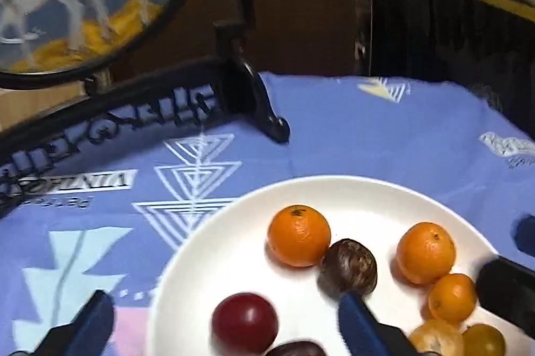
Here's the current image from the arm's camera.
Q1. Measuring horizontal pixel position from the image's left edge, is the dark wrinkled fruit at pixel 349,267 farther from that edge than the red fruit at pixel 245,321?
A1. yes

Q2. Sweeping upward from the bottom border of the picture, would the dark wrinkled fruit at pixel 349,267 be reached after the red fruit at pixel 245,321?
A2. yes

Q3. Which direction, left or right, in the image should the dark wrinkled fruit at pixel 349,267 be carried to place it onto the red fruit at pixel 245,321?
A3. left

